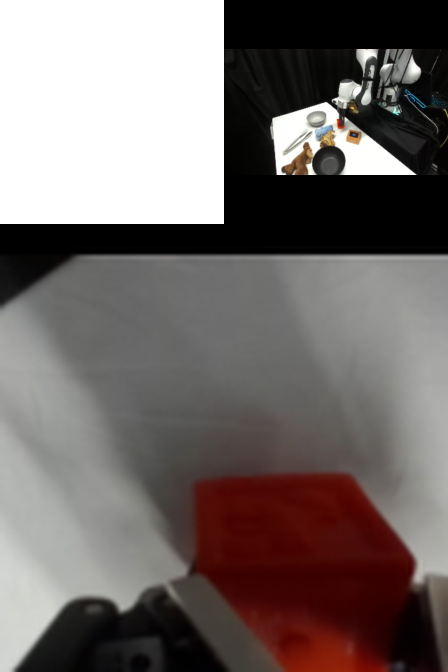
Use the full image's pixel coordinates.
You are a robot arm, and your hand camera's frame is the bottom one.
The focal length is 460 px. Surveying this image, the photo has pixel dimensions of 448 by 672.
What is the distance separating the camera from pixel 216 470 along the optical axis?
0.18 meters

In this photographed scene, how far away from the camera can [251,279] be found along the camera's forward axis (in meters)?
0.16

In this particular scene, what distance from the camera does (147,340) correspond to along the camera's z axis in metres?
0.16

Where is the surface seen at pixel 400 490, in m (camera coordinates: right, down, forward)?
(0.067, 0.017, 0.184)

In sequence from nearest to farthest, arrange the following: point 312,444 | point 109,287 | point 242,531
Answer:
point 242,531
point 109,287
point 312,444

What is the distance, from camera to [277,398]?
0.17 meters

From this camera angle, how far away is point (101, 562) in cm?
18.7

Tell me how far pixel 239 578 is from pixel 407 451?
0.317 ft

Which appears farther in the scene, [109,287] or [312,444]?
[312,444]

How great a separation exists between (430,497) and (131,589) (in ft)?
0.41

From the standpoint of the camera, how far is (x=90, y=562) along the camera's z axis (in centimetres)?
18.7

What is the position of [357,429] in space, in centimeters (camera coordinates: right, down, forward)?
(4.8, -0.6, 17.6)

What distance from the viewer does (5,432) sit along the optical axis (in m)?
0.17

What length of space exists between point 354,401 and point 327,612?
83 mm

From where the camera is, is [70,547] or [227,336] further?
[70,547]

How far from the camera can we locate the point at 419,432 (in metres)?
0.18

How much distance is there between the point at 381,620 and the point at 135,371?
0.364 feet

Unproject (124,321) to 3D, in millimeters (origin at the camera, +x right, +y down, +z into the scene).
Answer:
(-34, -42, 160)

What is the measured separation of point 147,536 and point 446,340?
0.421 ft

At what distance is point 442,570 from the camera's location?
0.642 ft

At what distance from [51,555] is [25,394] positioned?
67 millimetres

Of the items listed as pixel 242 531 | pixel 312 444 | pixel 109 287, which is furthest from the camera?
pixel 312 444

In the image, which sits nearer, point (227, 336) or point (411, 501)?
point (227, 336)
